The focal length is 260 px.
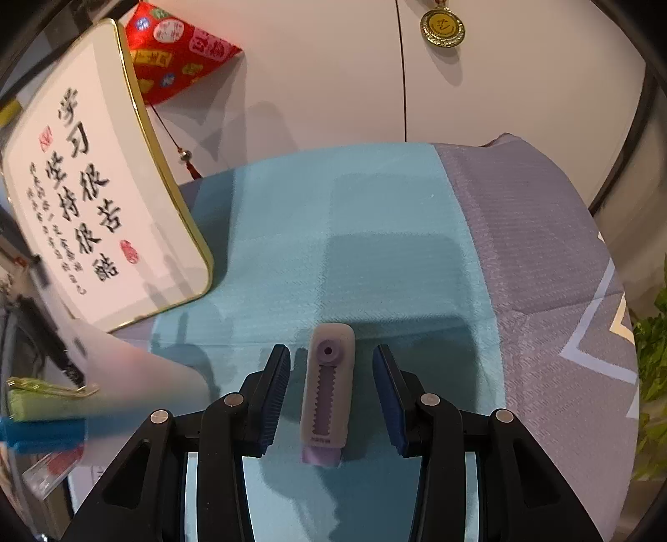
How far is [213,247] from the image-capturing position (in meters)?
0.202

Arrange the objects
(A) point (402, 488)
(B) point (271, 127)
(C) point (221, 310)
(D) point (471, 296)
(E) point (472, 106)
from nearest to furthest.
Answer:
1. (A) point (402, 488)
2. (D) point (471, 296)
3. (C) point (221, 310)
4. (E) point (472, 106)
5. (B) point (271, 127)

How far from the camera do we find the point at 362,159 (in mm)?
219

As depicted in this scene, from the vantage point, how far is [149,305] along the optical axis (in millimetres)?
175

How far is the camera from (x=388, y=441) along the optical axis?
118mm

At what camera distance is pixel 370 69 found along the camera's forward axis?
0.279 metres

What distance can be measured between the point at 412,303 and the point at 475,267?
5.2 centimetres

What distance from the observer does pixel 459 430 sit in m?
0.060

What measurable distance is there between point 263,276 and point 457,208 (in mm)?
155

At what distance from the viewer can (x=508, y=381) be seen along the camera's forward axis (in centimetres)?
11.6

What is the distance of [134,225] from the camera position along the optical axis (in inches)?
5.33

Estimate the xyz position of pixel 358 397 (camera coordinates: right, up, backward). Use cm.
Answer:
(1.5, -6.2, -13.2)

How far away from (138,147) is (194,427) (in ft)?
0.511

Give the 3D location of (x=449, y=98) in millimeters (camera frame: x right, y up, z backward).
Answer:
(190, 299, -299)

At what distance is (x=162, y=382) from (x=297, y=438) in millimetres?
81

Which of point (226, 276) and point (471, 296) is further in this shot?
point (226, 276)

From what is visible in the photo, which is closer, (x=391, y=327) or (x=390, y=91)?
(x=391, y=327)

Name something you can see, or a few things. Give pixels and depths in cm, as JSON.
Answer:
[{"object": "small purple-and-white retractable eraser", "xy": [327, 396], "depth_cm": 12.1}]
